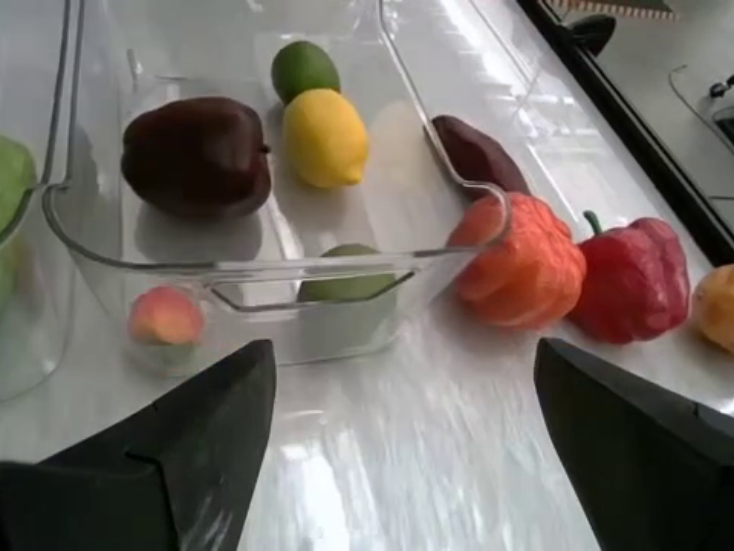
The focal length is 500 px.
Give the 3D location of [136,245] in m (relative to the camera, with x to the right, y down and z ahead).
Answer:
(-0.127, -0.017, 0.273)

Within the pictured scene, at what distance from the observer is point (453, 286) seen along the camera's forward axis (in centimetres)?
32.1

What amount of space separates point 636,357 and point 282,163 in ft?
0.882

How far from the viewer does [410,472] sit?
24.4cm

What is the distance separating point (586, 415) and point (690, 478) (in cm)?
2.3

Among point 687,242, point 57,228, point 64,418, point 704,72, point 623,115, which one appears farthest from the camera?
point 704,72

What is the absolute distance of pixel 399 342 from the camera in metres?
0.286

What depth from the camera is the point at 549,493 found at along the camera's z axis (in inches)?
10.18

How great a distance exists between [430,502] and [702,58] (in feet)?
14.045

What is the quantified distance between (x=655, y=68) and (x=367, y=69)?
11.472ft

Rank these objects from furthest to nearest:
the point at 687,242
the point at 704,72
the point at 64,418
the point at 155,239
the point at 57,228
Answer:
the point at 704,72, the point at 687,242, the point at 155,239, the point at 64,418, the point at 57,228

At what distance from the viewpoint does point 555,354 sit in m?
0.099

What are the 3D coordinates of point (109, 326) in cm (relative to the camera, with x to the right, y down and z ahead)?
(-12.7, 2.5, 24.2)

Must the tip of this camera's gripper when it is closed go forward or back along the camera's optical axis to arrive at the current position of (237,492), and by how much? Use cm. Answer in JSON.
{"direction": "back", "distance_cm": 2.6}

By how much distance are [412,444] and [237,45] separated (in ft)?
1.119

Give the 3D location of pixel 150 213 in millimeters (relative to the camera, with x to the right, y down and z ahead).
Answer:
(-126, -36, 287)

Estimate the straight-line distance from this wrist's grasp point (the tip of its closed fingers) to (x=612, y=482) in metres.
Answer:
0.045

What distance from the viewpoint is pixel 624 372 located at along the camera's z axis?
0.291ft

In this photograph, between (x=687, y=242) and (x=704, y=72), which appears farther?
(x=704, y=72)

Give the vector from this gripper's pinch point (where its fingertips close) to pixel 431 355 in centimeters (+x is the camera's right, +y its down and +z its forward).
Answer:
(2.9, 2.7, 17.7)

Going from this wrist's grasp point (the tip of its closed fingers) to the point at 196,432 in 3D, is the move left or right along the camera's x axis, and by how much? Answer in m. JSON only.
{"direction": "left", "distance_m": 0.032}

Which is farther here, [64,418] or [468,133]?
[468,133]

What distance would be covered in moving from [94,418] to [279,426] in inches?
3.23

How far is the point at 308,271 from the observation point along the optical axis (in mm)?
170

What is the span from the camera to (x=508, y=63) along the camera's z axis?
1.713 ft

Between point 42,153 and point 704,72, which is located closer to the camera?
point 42,153

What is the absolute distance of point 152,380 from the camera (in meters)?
0.234
